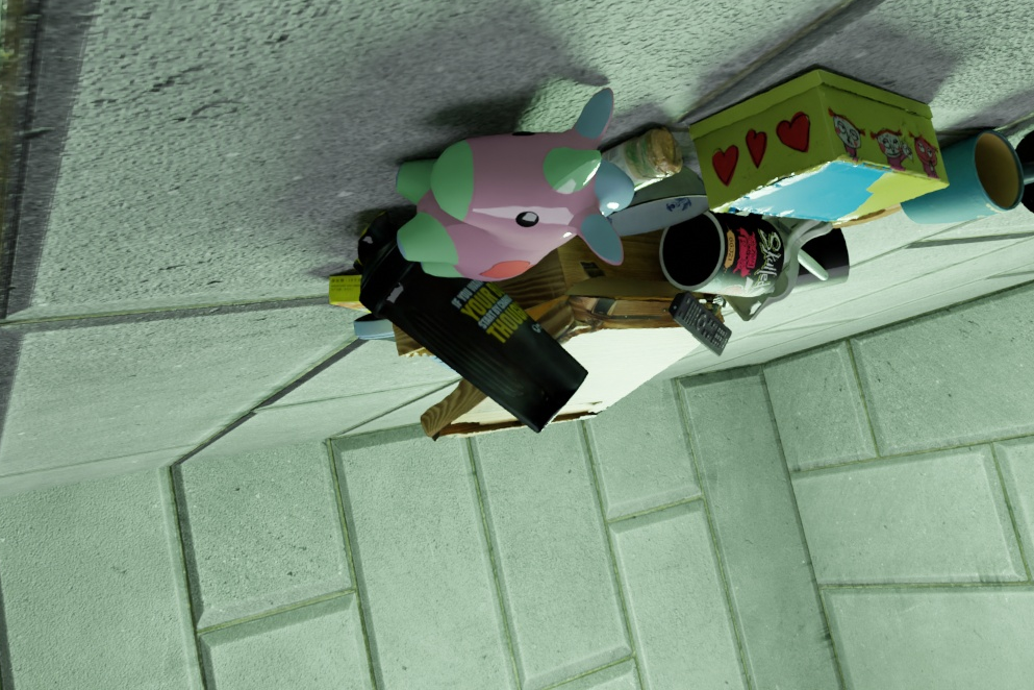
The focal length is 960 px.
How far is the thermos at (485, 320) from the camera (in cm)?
82.6
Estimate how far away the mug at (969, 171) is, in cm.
100.9
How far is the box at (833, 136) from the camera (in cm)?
79.1
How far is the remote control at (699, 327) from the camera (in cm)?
97.4
